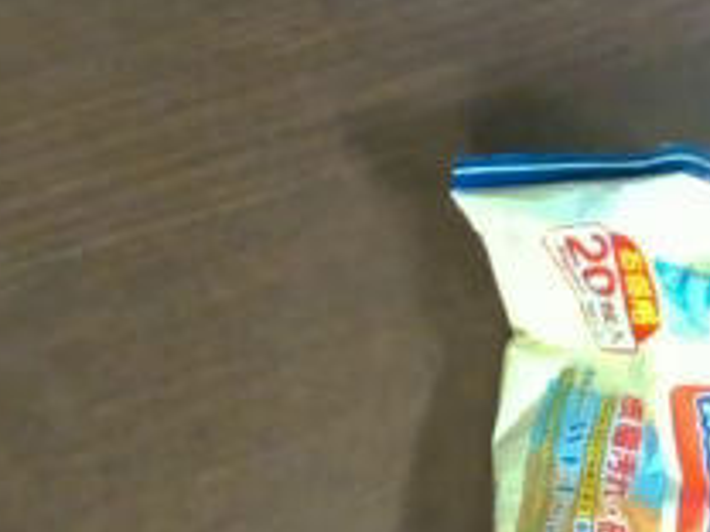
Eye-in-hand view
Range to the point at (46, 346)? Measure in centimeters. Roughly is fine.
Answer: 34 cm or so.
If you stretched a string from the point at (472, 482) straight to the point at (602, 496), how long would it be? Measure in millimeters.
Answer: The distance is about 50 mm.
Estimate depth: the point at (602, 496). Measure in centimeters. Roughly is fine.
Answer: Its depth is about 31 cm.
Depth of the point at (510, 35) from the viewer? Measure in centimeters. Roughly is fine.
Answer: Somewhere near 36 cm.
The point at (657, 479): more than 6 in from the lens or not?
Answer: Yes.
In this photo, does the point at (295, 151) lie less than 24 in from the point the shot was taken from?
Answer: Yes.
